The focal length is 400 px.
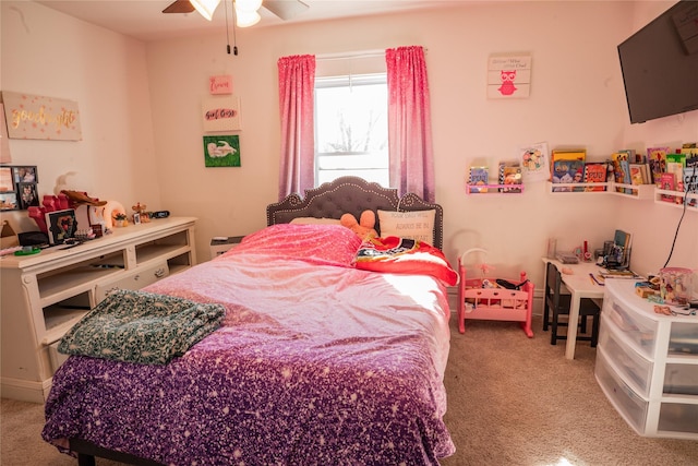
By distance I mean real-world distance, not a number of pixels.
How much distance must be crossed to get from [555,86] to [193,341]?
10.5 feet

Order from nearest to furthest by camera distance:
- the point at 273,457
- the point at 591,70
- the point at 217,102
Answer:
the point at 273,457, the point at 591,70, the point at 217,102

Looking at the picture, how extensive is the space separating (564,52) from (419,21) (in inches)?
46.5

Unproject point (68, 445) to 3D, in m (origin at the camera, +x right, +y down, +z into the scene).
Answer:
(-1.25, 0.94, 1.77)

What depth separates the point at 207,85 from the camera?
12.6 feet

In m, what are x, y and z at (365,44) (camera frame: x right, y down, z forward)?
(0.15, -1.64, 3.45)

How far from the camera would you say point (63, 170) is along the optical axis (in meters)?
3.08

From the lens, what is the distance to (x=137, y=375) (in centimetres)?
161

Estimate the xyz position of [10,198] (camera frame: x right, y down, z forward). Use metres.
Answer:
(-2.28, -0.24, 2.68)

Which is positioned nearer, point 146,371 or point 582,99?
point 146,371

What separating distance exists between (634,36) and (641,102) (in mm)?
404

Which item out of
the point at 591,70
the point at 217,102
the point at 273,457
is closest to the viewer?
the point at 273,457

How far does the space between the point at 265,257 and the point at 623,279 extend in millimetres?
2379

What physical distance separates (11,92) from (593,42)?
4222 millimetres

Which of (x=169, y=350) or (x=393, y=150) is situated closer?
(x=169, y=350)

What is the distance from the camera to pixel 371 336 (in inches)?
67.7

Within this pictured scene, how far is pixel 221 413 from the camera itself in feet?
5.00

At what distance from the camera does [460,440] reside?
2.01 meters

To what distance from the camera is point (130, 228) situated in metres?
3.35

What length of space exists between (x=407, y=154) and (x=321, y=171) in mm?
888

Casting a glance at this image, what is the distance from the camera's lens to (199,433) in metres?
1.54

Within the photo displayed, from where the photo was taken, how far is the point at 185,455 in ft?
5.08

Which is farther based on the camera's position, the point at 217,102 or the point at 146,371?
the point at 217,102
